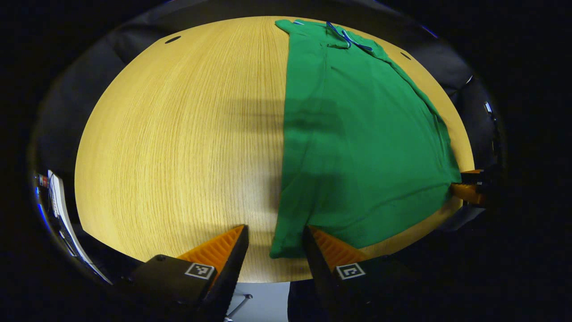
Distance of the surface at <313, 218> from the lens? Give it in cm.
12.5 centimetres
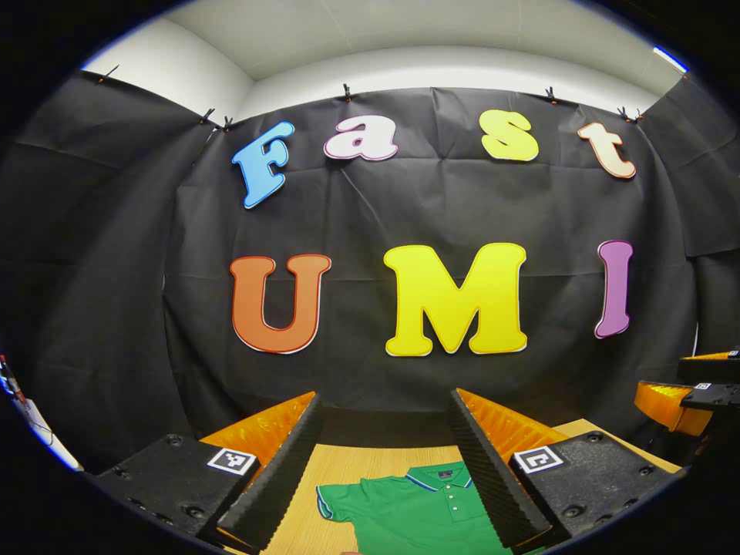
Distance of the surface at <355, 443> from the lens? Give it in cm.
47.3 centimetres
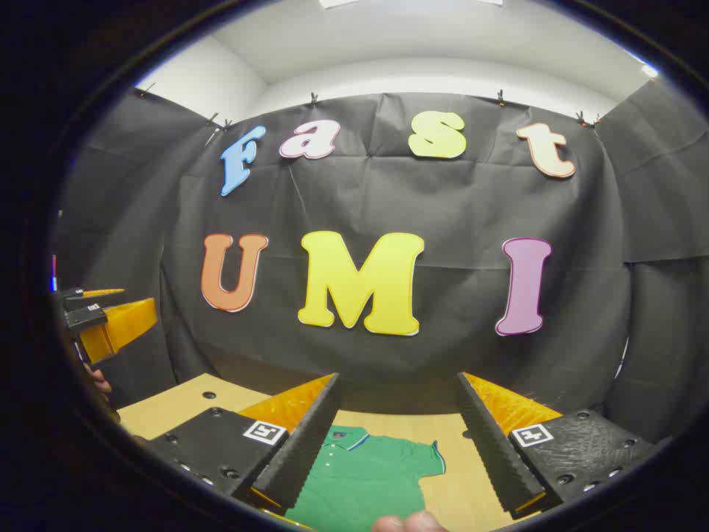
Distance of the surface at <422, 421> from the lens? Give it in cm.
58.1 centimetres
